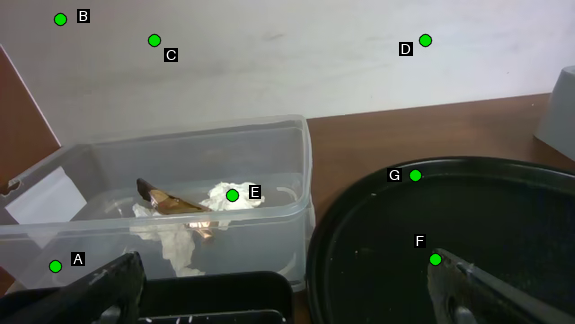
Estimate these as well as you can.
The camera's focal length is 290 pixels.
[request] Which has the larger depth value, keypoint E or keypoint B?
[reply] Keypoint B.
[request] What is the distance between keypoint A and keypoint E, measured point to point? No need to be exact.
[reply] 183 mm.
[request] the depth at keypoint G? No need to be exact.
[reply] 395 mm.
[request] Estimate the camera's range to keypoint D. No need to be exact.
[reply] 545 mm.
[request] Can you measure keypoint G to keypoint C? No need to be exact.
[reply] 519 mm.
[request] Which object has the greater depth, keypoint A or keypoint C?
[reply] Keypoint C.
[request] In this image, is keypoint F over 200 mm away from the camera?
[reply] No.
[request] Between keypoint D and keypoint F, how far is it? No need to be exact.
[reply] 563 mm.
